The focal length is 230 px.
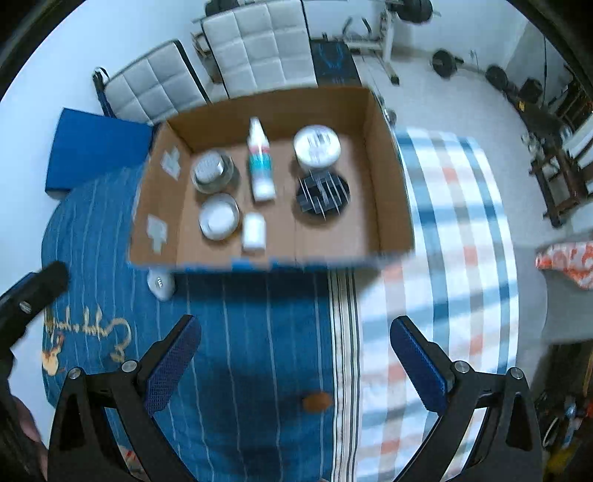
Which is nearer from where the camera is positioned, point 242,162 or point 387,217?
point 387,217

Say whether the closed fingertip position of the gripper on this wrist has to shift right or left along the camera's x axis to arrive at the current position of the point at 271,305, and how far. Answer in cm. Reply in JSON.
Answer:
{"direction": "left", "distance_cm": 3.3}

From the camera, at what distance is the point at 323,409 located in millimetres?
257

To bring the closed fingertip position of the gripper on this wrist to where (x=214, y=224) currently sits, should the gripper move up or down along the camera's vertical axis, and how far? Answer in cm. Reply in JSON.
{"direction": "up", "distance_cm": 7.4}

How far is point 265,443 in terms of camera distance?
0.837ft

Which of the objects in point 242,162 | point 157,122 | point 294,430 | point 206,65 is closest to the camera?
point 294,430

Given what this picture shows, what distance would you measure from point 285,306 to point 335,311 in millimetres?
68

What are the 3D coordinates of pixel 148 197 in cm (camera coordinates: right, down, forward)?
(-20.9, -7.5, 27.4)

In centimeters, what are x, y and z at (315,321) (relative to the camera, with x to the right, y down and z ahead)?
(2.8, 9.5, 29.3)

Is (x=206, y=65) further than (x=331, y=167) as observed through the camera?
Yes

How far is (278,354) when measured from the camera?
0.948 feet

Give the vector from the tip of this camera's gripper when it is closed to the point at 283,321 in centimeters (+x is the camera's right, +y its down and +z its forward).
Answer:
(-1.6, 5.9, 16.9)

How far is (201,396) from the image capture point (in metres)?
0.284

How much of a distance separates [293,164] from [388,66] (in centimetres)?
173.9

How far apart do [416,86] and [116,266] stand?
78.59 inches

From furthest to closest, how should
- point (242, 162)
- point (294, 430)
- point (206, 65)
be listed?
point (206, 65)
point (242, 162)
point (294, 430)

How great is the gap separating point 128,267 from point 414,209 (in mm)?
505

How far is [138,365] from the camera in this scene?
2.37 inches

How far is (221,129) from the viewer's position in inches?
13.14

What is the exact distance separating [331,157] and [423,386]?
0.960ft

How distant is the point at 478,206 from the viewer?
29.5 cm

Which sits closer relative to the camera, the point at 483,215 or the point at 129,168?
the point at 483,215

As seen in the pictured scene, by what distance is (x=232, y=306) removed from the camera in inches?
12.26

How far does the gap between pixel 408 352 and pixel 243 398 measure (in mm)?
291

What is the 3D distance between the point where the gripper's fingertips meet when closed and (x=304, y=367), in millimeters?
195

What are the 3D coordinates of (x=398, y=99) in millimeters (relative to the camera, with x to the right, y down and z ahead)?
(709, -1030, 1197)

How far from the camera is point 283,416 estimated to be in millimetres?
266
